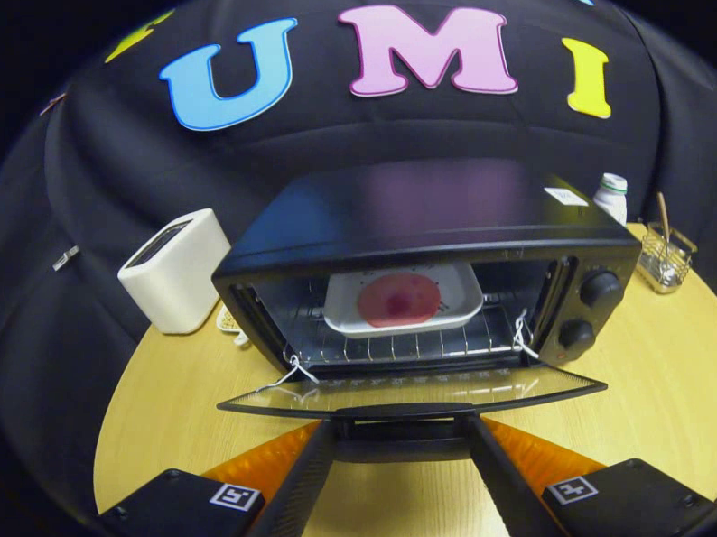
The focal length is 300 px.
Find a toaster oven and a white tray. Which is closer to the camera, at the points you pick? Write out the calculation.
Toaster oven: pixel (423, 240), depth ≈ 16.4 cm
White tray: pixel (451, 308), depth ≈ 26.1 cm
Compare the depths: 16.4 < 26.1
Closer: toaster oven
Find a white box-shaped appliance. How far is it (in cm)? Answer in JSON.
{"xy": [174, 272], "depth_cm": 32.9}
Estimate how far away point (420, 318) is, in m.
0.254
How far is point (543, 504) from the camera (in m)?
0.062
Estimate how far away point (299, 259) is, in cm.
16.3
